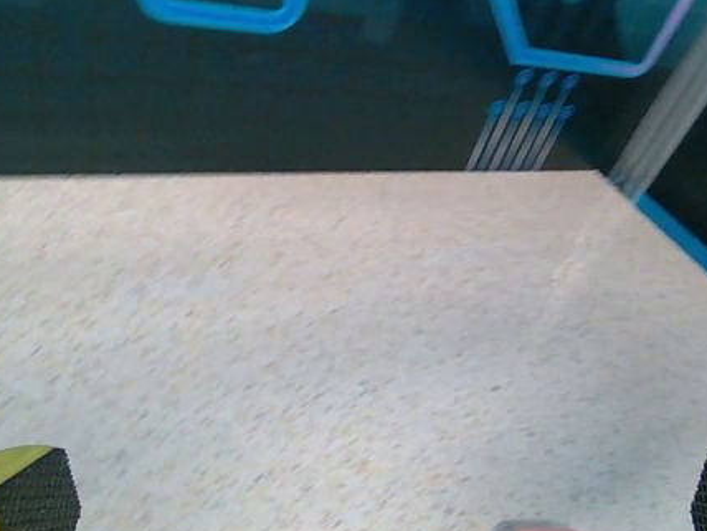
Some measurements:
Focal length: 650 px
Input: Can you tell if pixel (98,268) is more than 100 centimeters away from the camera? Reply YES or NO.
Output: NO
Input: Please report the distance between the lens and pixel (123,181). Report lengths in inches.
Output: 21.8
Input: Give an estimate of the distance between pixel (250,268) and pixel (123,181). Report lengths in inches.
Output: 5.6
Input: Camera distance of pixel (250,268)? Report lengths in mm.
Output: 520
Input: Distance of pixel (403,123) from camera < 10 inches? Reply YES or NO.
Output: NO
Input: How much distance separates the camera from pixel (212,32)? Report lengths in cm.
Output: 51.2
